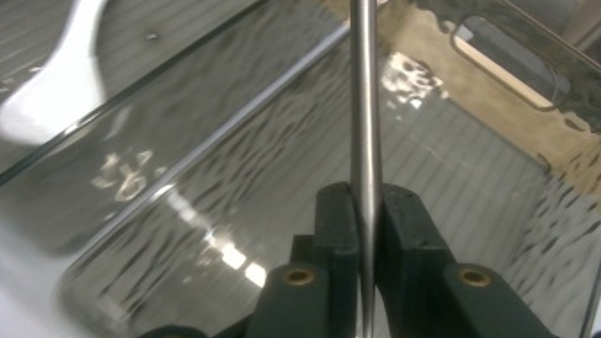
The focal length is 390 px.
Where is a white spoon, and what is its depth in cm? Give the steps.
Location: (63, 95)
Endpoints: (50, 57), (104, 94)
Apparent span = √((104 − 50)² + (94 − 57)²) = 65 px
Actual span ≈ 3.3 cm
Depth = focal length × actual span ÷ apparent span = 390 × 3.3 ÷ 65 = 19.8 cm
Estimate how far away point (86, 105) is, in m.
0.20
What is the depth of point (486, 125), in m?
0.29
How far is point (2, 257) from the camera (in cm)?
17.5
